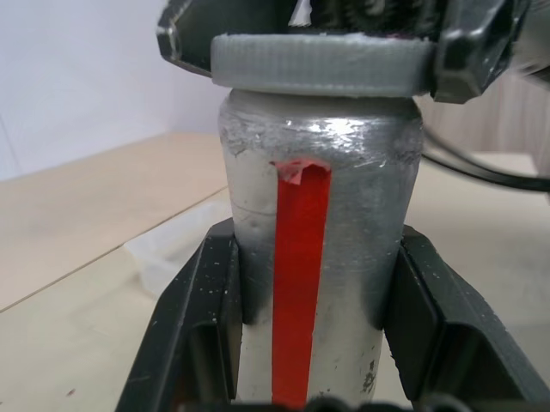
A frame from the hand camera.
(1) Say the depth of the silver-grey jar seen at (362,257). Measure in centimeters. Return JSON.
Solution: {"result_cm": 6.7}
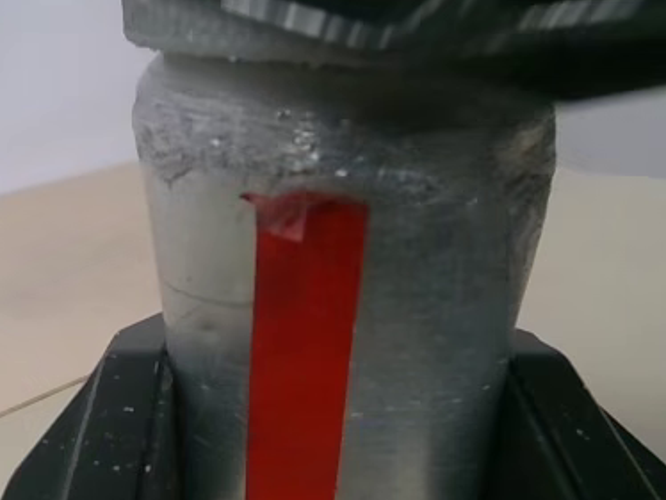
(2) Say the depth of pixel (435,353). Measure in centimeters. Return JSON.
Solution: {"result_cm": 6.6}
